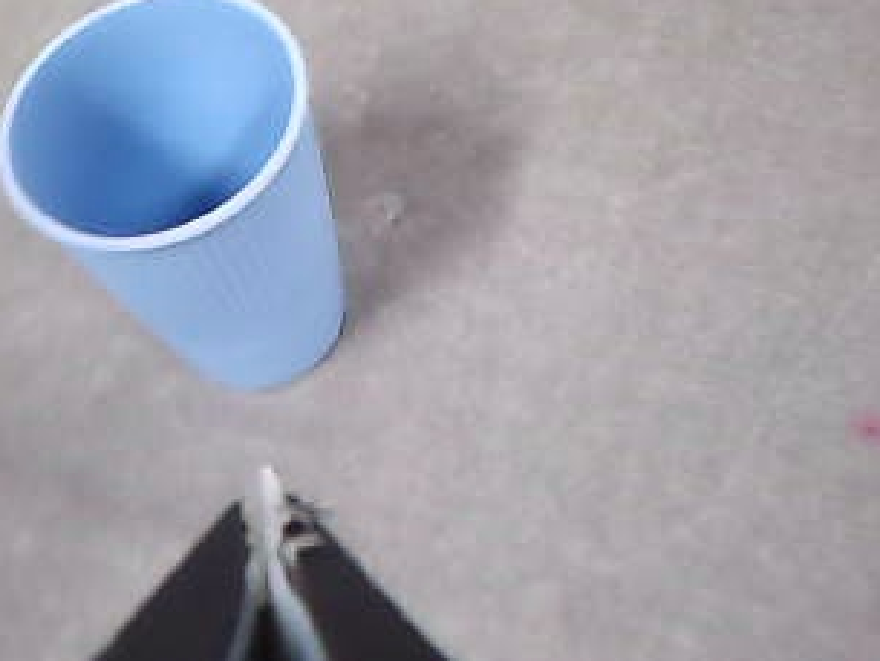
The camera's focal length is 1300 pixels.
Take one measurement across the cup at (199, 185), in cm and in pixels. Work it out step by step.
Physical span ~ 7.5 cm
Edge pixels: (108, 289), (305, 67)
Apparent span = sqrt((305 - 108)**2 + (289 - 67)**2) = 297 px
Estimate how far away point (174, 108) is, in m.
0.37
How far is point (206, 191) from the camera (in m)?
0.39
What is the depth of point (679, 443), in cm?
36.0
